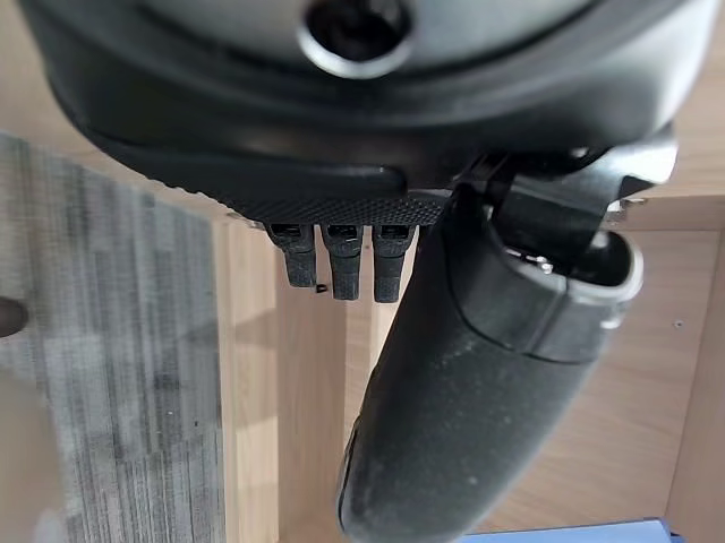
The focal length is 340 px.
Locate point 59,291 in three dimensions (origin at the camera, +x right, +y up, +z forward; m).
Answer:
(-0.499, -0.010, 0.532)

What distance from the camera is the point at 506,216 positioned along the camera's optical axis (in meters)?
0.057

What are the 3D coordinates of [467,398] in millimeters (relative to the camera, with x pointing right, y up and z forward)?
(16, -21, 62)

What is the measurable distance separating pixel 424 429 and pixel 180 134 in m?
0.064

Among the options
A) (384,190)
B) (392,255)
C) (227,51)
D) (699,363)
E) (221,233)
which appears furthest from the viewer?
(221,233)

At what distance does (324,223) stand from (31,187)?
2.063ft

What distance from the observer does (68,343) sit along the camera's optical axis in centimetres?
54.8

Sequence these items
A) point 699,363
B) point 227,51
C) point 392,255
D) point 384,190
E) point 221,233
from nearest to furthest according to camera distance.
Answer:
1. point 227,51
2. point 384,190
3. point 392,255
4. point 699,363
5. point 221,233

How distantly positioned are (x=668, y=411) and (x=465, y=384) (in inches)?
23.99

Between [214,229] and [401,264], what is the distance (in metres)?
0.621

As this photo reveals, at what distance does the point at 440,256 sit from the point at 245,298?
2.154ft

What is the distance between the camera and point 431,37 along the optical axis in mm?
38

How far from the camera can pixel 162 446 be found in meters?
0.673

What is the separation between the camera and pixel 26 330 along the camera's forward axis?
507 mm

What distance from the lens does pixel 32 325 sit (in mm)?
512

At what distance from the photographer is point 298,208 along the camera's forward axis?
0.093 meters

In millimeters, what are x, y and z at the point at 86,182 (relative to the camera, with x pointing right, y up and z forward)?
(-463, 161, 540)

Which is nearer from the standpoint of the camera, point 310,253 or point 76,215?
point 310,253

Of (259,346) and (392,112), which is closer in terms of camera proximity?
(392,112)

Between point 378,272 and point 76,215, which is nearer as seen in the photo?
point 378,272

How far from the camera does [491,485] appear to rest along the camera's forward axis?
0.071m

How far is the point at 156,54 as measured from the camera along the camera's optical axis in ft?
0.128

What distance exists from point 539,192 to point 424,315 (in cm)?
2.8
